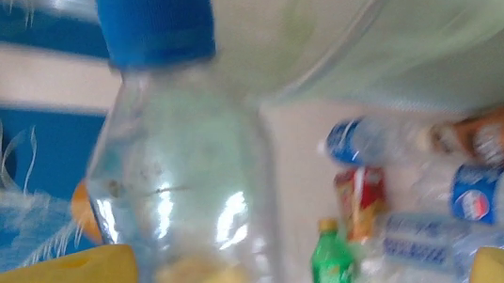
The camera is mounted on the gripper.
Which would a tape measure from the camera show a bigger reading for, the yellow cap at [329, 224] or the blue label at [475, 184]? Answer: the yellow cap
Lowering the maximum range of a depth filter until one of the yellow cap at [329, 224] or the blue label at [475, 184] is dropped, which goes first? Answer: the yellow cap
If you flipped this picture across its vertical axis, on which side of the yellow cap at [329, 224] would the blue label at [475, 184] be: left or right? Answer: left
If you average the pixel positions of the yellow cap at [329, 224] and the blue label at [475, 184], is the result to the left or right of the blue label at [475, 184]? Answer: left
